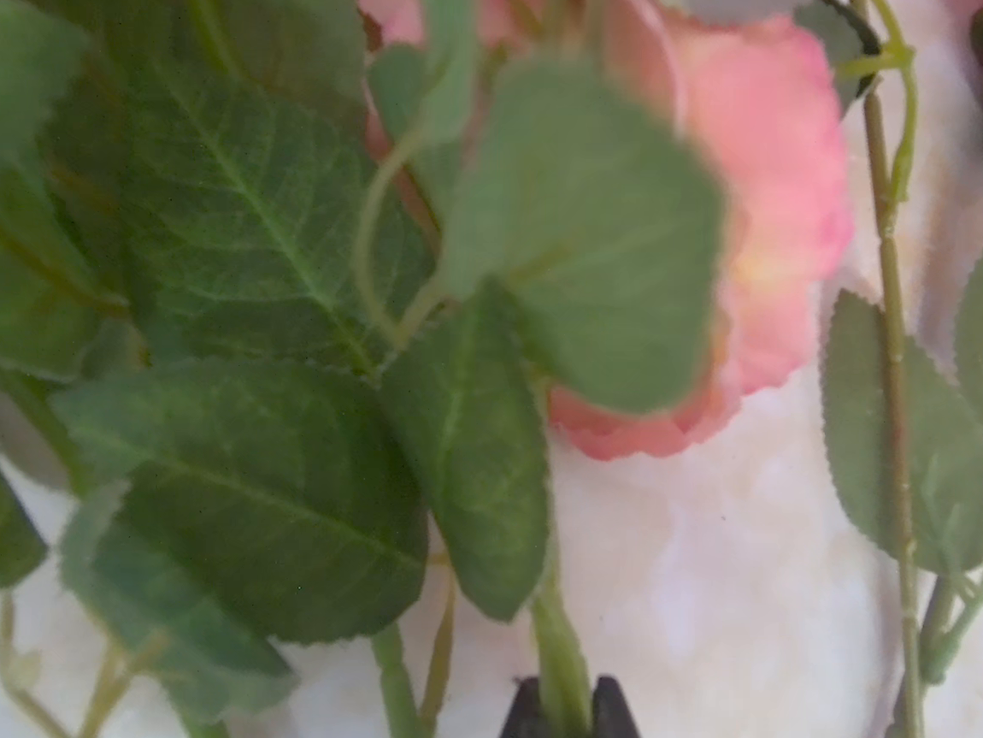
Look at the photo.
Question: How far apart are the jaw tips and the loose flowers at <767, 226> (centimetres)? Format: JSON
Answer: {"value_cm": 7.7}

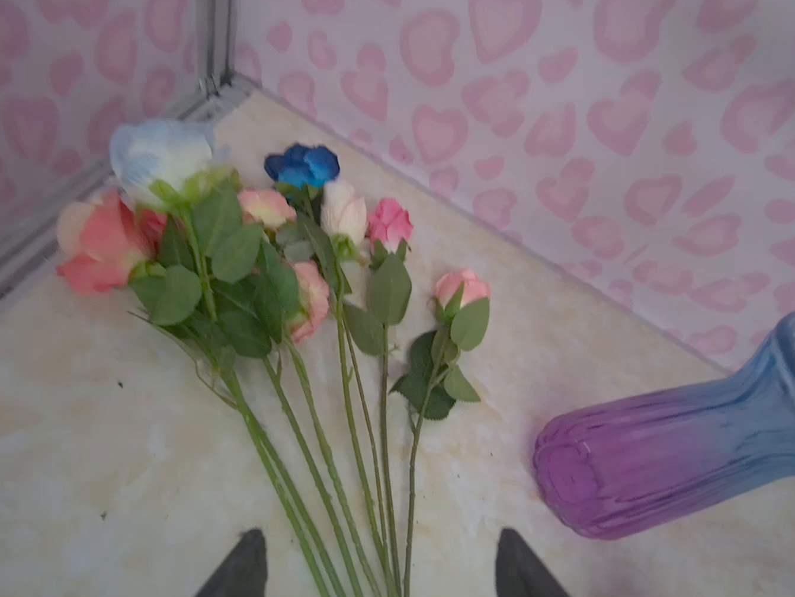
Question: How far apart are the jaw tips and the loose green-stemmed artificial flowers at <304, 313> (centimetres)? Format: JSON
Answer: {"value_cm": 25.5}

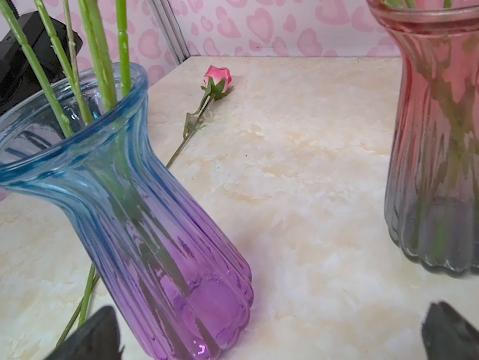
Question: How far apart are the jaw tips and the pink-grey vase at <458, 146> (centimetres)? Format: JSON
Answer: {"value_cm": 17.7}

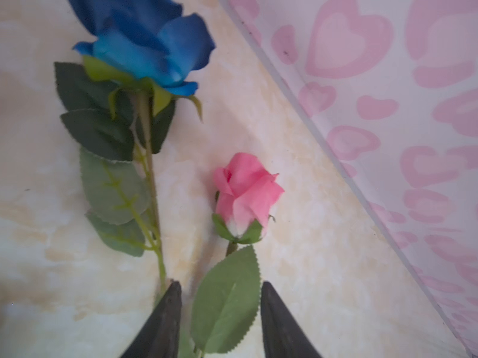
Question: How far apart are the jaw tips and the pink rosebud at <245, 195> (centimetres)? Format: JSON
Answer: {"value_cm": 5.8}

